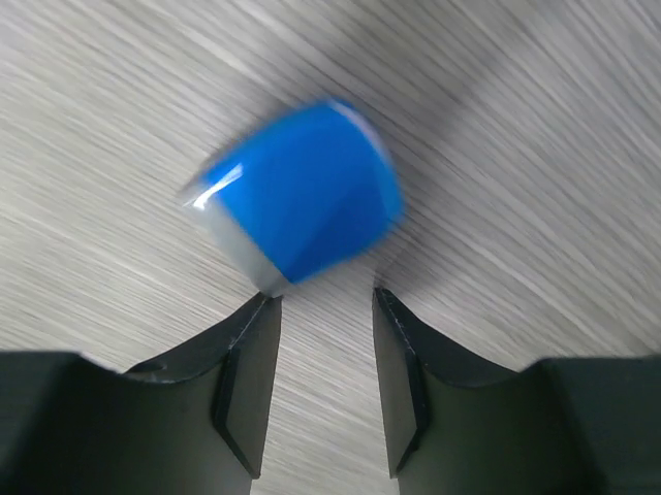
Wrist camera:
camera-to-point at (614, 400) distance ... 3.2 cm
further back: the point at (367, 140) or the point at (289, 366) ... The point at (289, 366)
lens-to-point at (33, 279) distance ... 15.3 cm
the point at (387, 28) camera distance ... 10.3 cm
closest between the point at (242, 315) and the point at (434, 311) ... The point at (242, 315)
